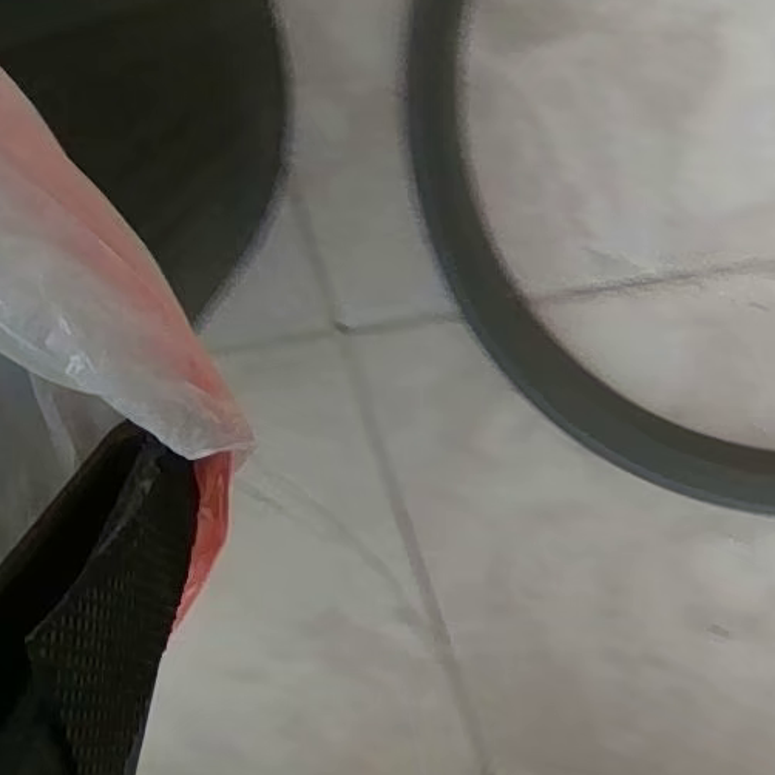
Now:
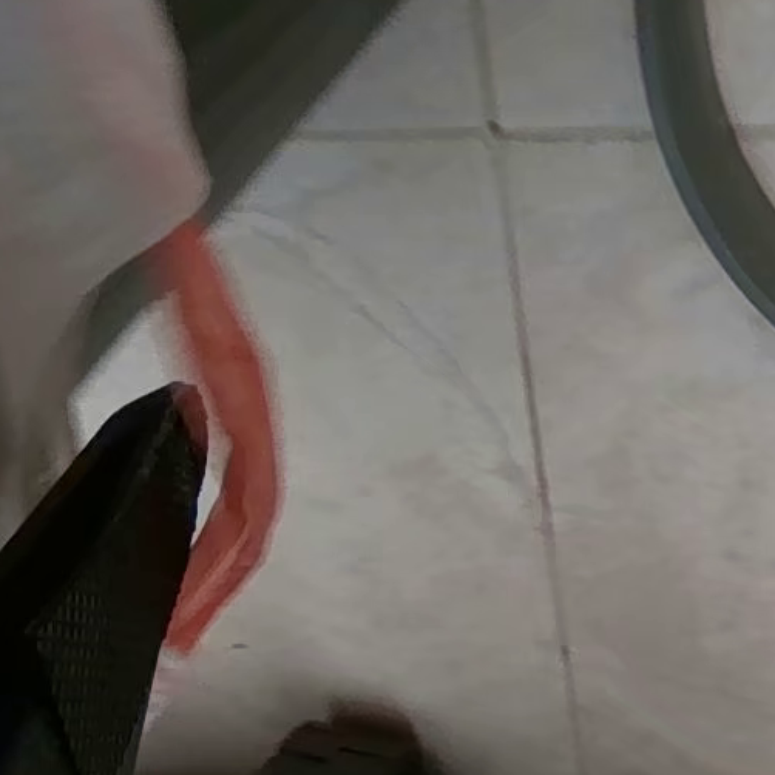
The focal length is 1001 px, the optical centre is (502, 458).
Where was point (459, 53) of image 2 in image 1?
[300, 273]
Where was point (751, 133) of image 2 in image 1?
[538, 300]
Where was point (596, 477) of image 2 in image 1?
[481, 606]
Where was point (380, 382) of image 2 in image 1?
[280, 552]
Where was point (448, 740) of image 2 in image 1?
out of view
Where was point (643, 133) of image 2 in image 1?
[453, 313]
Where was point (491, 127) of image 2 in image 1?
[337, 327]
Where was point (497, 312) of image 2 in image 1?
[369, 475]
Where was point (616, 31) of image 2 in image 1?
[419, 241]
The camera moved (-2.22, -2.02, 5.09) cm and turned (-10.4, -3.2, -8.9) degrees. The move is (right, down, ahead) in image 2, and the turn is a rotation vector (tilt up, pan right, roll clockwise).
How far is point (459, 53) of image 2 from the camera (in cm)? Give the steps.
Same point in image 1: (300, 273)
Lens distortion: small
Corrected for the turn = (300, 273) rotated by (10.4, 3.2, 8.9) degrees = (395, 53)
Disparity in x = 395 - 459 = -64 px
Pixels from centre = 395 - 502 = -107 px
Depth = (focal length · move right - pixels from centre · move ahead) / disparity = (1001 · (-2.22) - (-107) · 5.09) / (-64) = (-2222.22 - (-544.63)) / (-64) = -1677.59 / (-64) = 26.2 cm
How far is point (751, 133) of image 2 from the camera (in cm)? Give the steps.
Same point in image 1: (538, 300)
Lens distortion: small
Corrected for the turn = (538, 300) rotated by (10.4, 3.2, 8.9) degrees = (637, 118)
Disparity in x = 637 - 751 = -114 px
Pixels from centre = 637 - 502 = 135 px
Depth = (focal length · move right - pixels from centre · move ahead) / disparity = (1001 · (-2.22) - 135 · 5.09) / (-114) = (-2222.22 - 687.15) / (-114) = -2909.37 / (-114) = 25.5 cm
